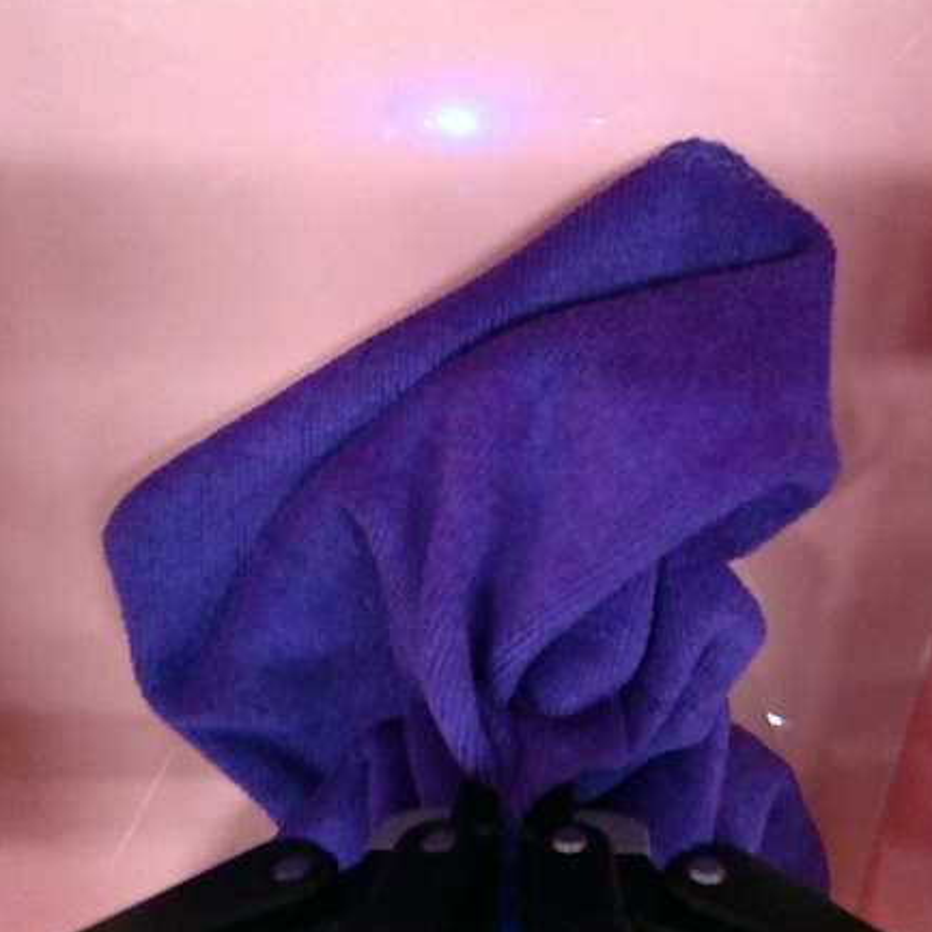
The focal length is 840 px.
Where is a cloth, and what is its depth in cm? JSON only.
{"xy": [537, 541], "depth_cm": 13.0}
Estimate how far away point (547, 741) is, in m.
0.13
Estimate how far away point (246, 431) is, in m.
0.14
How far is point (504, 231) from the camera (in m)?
0.14
